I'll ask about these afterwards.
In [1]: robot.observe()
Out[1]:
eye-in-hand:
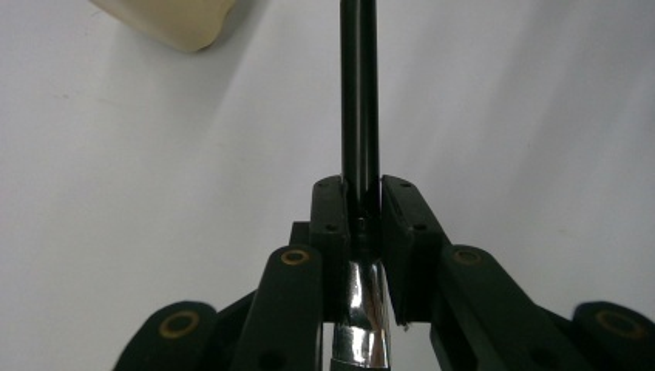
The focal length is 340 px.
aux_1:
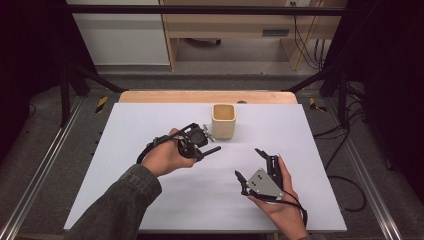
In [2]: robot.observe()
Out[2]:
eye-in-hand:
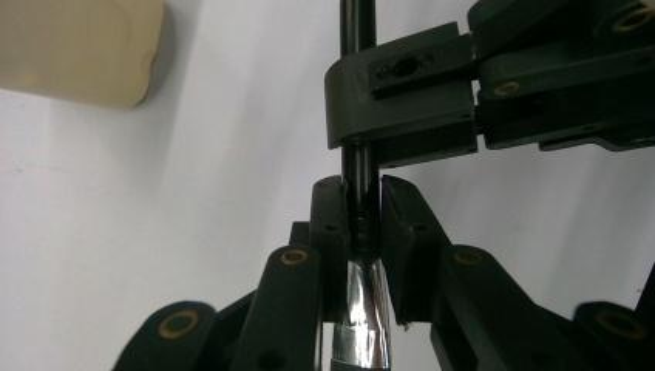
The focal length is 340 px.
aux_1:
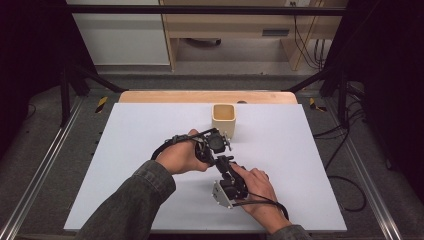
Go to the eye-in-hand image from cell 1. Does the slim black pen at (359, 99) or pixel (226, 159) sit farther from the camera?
Pixel (226, 159)
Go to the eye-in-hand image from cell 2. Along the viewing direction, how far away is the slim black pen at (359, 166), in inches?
3.6 inches
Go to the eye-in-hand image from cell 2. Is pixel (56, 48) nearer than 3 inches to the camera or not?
No
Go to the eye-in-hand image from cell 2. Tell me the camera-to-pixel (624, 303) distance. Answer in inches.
7.5 inches
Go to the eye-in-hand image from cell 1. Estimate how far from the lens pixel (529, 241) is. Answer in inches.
7.6 inches
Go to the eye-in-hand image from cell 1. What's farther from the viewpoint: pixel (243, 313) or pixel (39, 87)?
Pixel (39, 87)
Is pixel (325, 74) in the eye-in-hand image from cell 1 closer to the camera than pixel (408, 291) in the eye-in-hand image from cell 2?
No
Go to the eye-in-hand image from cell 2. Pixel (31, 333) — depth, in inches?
9.8 inches
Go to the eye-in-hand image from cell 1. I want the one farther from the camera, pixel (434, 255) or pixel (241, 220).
Pixel (241, 220)
